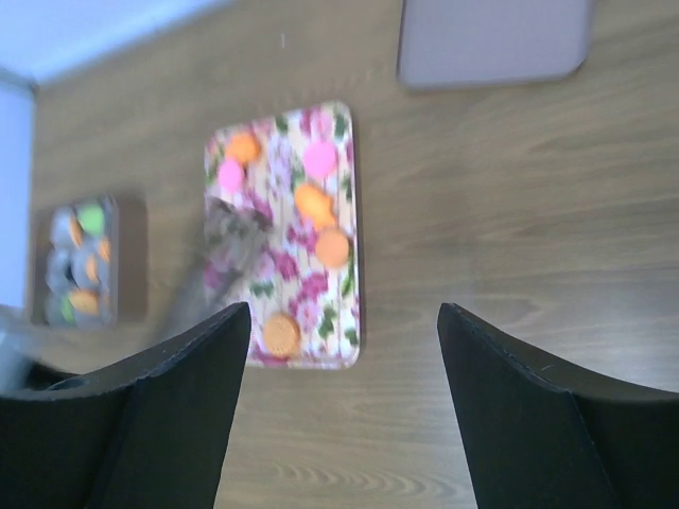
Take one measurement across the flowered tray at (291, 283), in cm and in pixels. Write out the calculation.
Physical size: about 31.9 cm
Edges: (276, 117), (292, 367)
Size in the image = sqrt((292 - 276)^2 + (367 - 117)^2) = 251 px
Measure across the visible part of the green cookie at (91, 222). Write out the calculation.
Physical size: about 5.0 cm
Edges: (91, 204), (91, 235)
Size in the image = 235 - 204 = 31 px
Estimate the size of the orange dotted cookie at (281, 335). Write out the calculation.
Physical size: about 5.3 cm
Edges: (281, 313), (281, 357)
Size in the image = 357 - 313 = 44 px
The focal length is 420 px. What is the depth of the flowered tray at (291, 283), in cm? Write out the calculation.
Distance from the camera = focal length * physical size / size in the image = 420 * 31.9 / 251 = 53.4 cm
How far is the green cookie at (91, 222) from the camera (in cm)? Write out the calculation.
Distance from the camera = focal length * physical size / size in the image = 420 * 5.0 / 31 = 67.7 cm
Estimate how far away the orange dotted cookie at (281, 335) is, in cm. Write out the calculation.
Distance from the camera = focal length * physical size / size in the image = 420 * 5.3 / 44 = 50.6 cm
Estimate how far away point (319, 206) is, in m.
0.49
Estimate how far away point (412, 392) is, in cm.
43.7
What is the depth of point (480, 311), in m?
0.42
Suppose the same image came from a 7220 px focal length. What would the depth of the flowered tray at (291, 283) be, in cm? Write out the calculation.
Distance from the camera = focal length * physical size / size in the image = 7220 * 31.9 / 251 = 917.6 cm
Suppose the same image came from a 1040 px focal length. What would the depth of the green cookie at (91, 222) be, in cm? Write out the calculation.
Distance from the camera = focal length * physical size / size in the image = 1040 * 5.0 / 31 = 167.7 cm
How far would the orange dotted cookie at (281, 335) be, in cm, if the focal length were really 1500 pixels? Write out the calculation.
Distance from the camera = focal length * physical size / size in the image = 1500 * 5.3 / 44 = 180.7 cm
